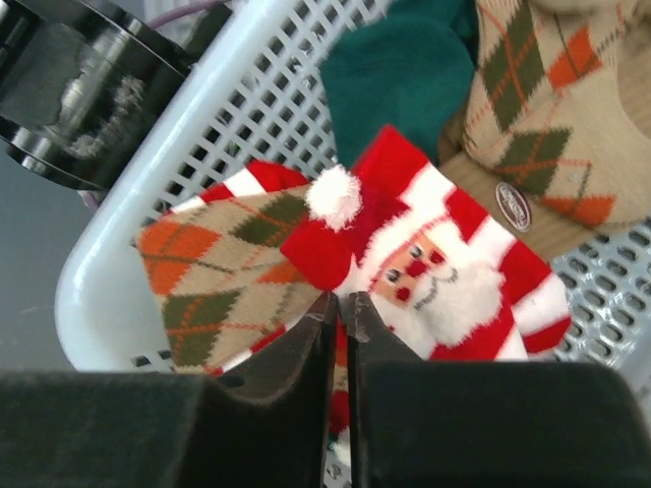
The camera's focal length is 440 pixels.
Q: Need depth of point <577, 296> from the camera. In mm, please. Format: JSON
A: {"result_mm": 215}
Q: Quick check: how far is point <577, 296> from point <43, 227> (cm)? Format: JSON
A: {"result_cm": 39.6}
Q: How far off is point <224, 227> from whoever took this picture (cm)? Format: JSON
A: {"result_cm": 20.2}
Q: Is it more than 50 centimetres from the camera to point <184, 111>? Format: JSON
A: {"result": false}
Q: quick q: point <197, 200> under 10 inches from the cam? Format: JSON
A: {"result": true}
